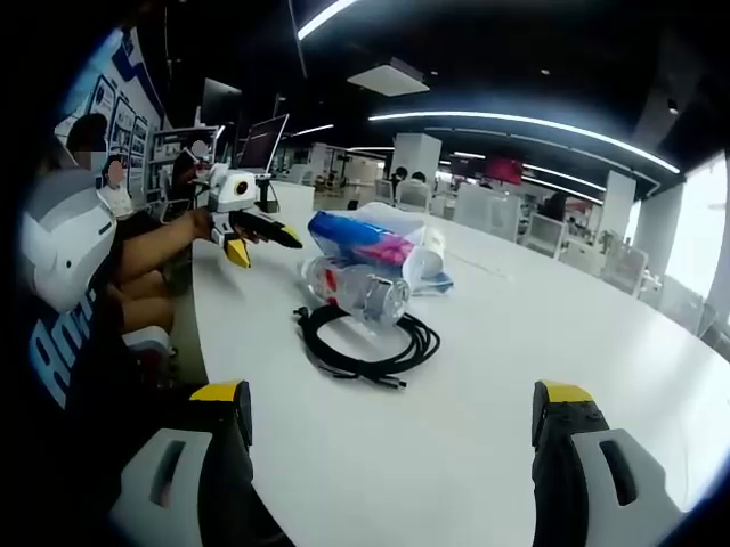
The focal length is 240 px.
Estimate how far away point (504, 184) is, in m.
2.701
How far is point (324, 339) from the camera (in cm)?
24.3
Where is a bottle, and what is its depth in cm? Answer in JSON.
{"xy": [373, 299], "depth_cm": 24.9}
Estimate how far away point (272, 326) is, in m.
0.246
